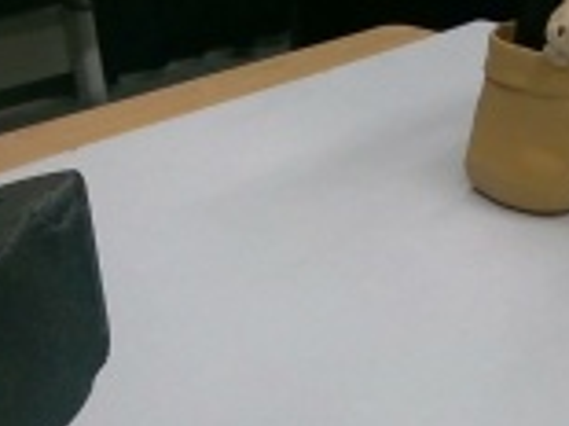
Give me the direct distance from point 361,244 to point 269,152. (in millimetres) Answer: Around 115 mm.
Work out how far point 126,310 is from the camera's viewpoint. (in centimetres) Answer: Around 32 cm.
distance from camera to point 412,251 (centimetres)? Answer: 35 cm.
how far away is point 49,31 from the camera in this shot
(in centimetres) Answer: 190 cm.
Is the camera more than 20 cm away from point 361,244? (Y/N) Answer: Y
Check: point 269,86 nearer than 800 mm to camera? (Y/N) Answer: Y
